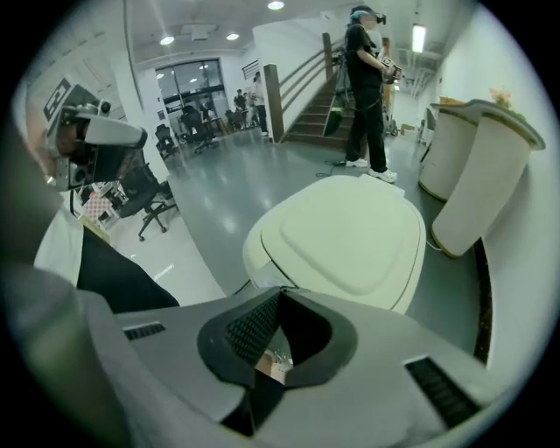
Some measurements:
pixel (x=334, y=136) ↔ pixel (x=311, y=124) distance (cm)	58.1
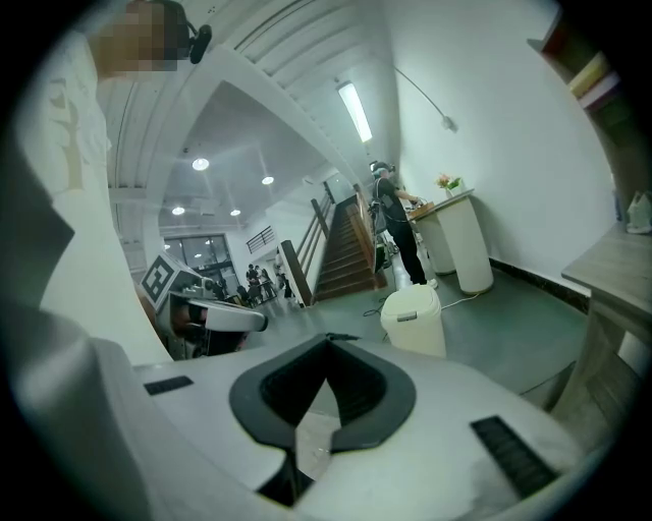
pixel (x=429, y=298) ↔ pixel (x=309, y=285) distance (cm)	272.4
